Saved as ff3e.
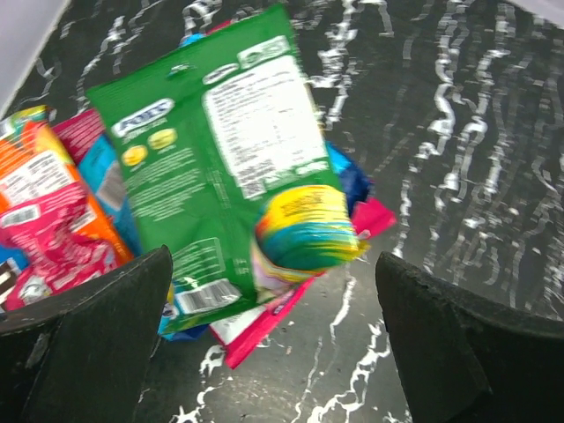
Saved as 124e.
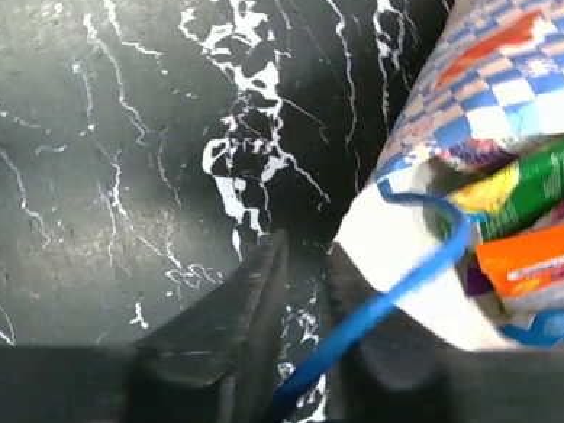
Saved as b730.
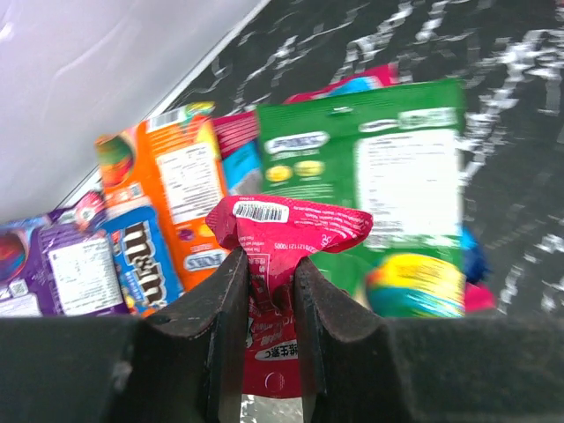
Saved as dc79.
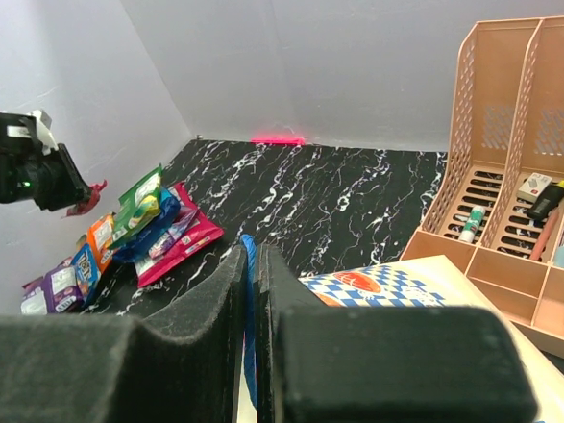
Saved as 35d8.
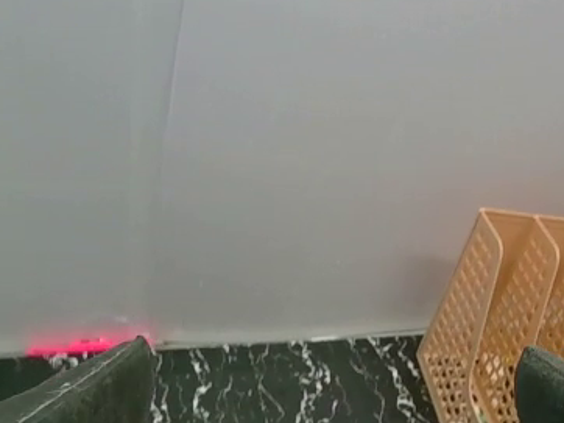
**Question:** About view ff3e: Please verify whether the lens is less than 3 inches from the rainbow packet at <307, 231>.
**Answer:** no

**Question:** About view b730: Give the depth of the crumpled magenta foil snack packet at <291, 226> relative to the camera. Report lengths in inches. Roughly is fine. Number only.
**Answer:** 5

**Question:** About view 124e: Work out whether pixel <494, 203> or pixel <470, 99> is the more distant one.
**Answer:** pixel <494, 203>

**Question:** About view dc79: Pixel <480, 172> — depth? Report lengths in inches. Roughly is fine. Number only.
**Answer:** 27

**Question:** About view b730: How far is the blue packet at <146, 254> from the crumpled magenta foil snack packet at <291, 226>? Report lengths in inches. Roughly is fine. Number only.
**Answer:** 8

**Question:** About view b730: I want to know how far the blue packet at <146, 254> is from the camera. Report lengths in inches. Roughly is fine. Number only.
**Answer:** 11

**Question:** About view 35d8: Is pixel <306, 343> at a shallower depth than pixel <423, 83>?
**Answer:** no

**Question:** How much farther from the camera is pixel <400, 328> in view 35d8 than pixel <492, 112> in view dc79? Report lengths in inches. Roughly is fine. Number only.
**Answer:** 13

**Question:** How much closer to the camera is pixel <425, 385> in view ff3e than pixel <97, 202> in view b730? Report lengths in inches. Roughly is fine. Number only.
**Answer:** 8

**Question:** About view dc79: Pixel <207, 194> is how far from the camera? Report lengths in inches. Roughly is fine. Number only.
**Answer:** 36

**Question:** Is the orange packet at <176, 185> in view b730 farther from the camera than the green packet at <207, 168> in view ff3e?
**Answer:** yes

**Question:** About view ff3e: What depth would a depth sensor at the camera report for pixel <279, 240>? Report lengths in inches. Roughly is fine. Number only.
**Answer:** 8

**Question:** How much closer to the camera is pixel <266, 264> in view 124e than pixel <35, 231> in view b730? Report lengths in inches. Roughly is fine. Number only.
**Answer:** 7

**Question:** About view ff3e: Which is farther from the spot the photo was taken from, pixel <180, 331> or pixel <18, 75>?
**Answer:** pixel <18, 75>

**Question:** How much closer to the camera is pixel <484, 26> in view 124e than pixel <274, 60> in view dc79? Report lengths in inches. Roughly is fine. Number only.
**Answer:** 24

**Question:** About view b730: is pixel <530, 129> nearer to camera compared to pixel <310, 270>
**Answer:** no

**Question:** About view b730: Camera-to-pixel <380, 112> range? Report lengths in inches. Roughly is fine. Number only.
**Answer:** 9

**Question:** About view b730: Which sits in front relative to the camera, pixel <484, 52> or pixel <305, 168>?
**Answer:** pixel <305, 168>

